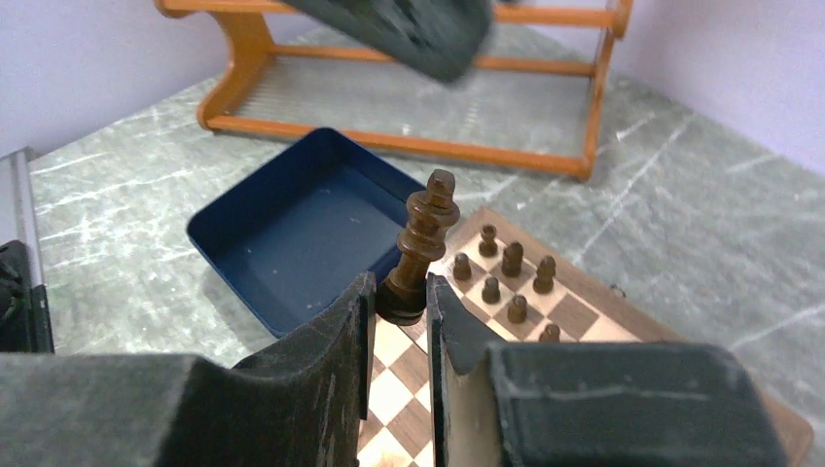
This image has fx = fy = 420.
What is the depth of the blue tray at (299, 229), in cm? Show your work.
Actual size ≈ 20.3 cm
Opposite edges: (231, 287), (396, 170)
Apparent size = sqrt((396 - 231)^2 + (287 - 170)^2) = 202 px
Distance from the camera = focal length * actual size / apparent size = 420 * 20.3 / 202 = 42.2 cm
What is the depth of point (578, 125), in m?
0.498
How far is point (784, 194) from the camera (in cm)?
41.0
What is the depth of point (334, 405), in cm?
8.1
